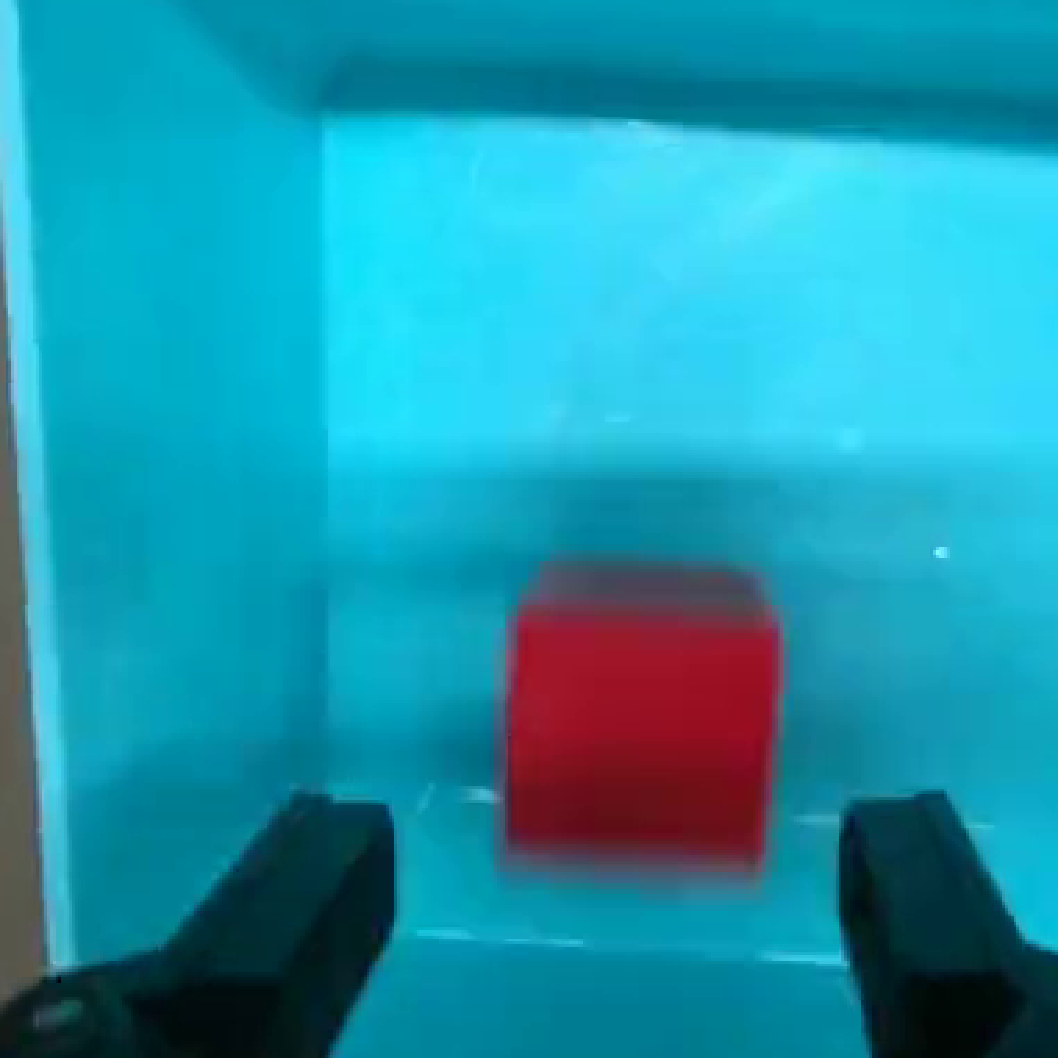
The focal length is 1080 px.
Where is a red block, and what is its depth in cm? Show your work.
Location: (642, 717)
Opposite edges: (503, 709), (777, 726)
Apparent size = √((777 - 503)² + (726 - 709)²) = 275 px
Actual size ≈ 5.5 cm
Distance from the camera = focal length × actual size / apparent size = 1080 × 5.5 / 275 = 21.6 cm
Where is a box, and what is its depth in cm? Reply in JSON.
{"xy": [156, 304], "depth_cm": 18.7}
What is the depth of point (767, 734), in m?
0.214
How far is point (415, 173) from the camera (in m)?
0.244
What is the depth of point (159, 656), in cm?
19.5
